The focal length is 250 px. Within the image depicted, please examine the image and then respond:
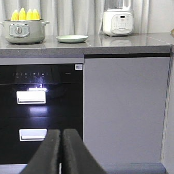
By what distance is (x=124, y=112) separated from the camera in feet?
4.893

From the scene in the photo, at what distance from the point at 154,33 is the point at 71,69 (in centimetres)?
86.1

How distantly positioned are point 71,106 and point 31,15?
0.619m

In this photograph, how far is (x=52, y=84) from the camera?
1.411m

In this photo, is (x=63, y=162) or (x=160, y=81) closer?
(x=63, y=162)

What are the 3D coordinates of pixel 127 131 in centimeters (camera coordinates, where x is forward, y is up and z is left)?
(153.2, -26.1, -23.3)

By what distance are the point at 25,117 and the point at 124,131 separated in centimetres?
58.5

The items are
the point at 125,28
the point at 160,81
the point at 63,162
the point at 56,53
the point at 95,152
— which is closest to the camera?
the point at 63,162

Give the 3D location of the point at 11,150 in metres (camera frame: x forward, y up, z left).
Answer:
(1.519, -0.389, 0.456)

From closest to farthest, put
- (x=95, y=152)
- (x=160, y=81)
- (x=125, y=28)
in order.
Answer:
1. (x=160, y=81)
2. (x=95, y=152)
3. (x=125, y=28)

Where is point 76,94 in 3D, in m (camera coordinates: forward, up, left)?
(1.442, -0.044, 0.059)

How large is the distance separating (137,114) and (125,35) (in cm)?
61.5

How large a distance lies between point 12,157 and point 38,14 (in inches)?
35.34

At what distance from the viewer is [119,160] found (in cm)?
159.4

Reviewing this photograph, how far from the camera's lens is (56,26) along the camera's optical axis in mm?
1901

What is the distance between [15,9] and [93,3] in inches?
22.67

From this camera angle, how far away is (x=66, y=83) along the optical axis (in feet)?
4.645

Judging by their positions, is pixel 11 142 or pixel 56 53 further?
pixel 11 142

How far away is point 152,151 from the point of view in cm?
158.9

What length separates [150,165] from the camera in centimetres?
162.6

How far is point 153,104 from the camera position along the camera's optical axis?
1.489m

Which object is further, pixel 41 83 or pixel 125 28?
pixel 125 28

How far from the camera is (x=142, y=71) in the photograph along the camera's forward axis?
1.420 meters
